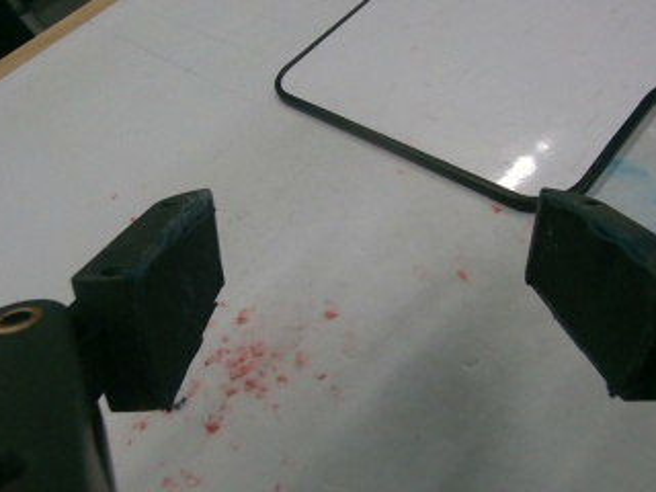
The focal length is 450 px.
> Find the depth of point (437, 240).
~15.4 centimetres
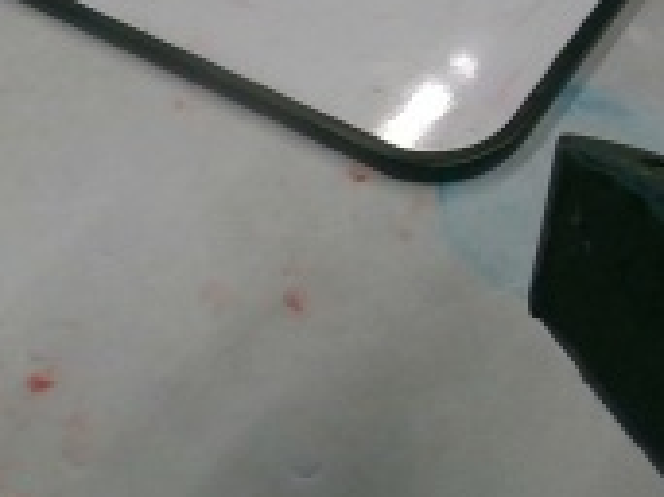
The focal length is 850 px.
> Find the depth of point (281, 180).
~16.1 centimetres
